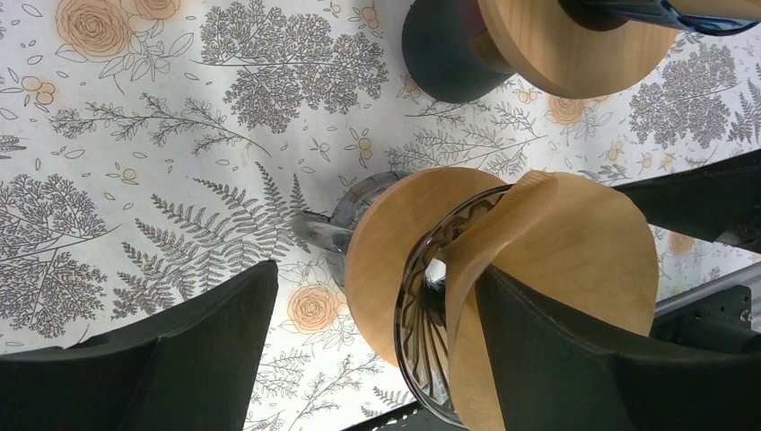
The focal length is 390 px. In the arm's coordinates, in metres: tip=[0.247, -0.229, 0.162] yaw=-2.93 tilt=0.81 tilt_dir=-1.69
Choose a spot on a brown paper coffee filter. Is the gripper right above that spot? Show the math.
Brown paper coffee filter: at (564, 235)
Where the gripper would land: (340, 241)
Error right in the picture ≈ 0.068 m
Error up in the picture ≈ 0.012 m
Picture right, in the arm's axes = (cos(yaw), sin(yaw)) = (cos(-2.93), sin(-2.93)) = (-0.978, -0.210)
Picture up, in the arm's axes = (-sin(yaw), cos(yaw)) = (0.210, -0.978)
Move = error right × picture right + error up × picture up = 0.068 × (-0.978, -0.210) + 0.012 × (0.210, -0.978) = (-0.064, -0.026) m
Target = tip + move = (0.247, -0.229) + (-0.064, -0.026) = (0.183, -0.255) m
Length of the move = √((-0.064)² + (-0.026)²) = 0.069 m
Lined up (within 0.02 m)? 0.069 ≥ 0.02, so no
